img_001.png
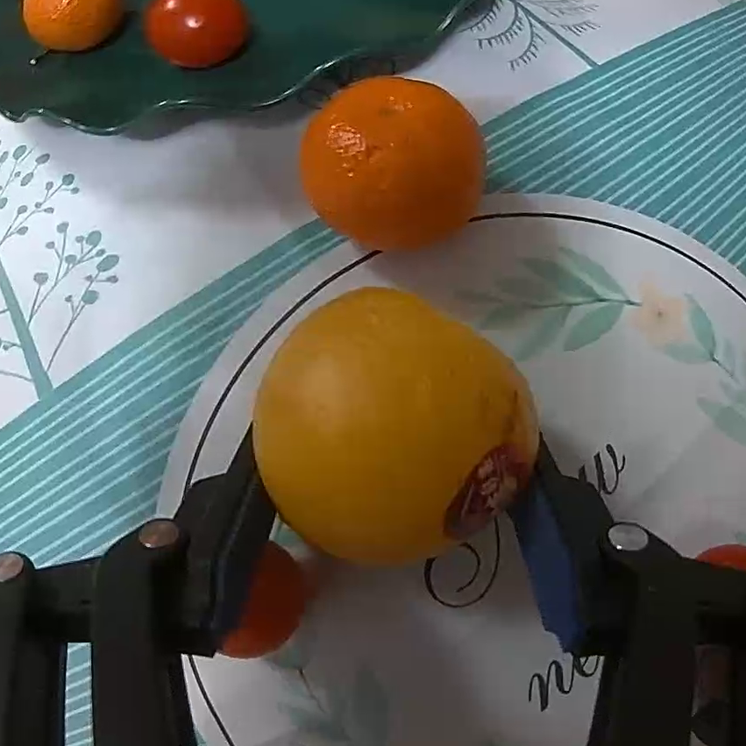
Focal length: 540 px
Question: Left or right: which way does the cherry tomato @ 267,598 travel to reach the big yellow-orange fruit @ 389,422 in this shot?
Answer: Right

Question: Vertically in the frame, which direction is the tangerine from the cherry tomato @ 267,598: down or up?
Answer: Up

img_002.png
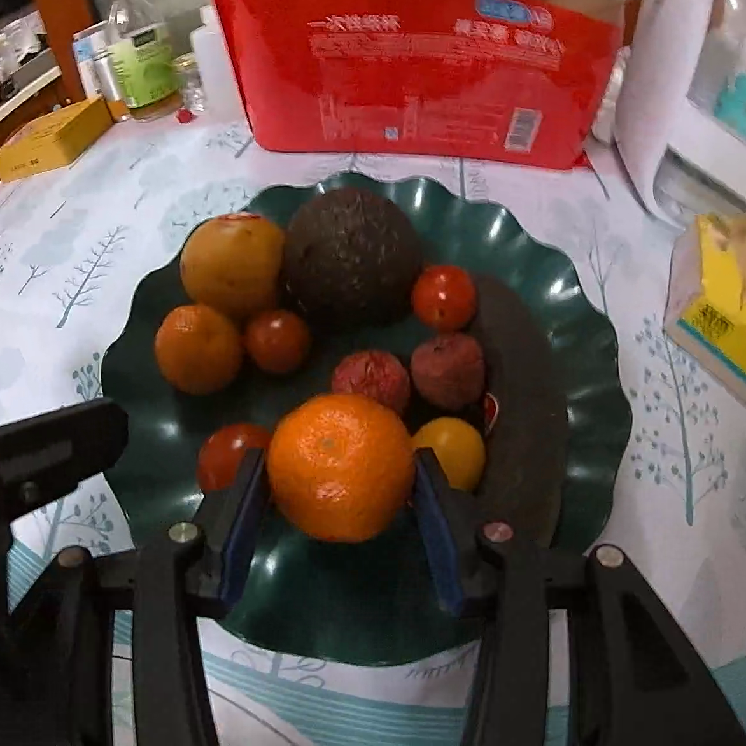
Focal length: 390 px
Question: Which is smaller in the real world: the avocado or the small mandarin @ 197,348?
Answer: The small mandarin

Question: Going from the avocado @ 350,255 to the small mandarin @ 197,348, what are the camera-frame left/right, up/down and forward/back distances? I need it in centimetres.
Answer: Left by 6.2 centimetres, down by 3.5 centimetres, forward by 0.7 centimetres

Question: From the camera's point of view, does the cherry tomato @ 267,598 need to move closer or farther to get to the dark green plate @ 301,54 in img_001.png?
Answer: Farther

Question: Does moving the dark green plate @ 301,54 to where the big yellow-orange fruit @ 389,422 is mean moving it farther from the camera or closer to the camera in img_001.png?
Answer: Closer

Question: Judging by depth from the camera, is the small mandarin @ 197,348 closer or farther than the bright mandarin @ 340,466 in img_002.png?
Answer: Farther

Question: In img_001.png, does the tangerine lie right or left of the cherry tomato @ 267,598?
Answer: Right

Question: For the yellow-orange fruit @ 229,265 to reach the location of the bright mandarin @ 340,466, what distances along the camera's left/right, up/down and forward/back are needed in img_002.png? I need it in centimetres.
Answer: Right by 4.7 centimetres, down by 6.7 centimetres, back by 5.6 centimetres

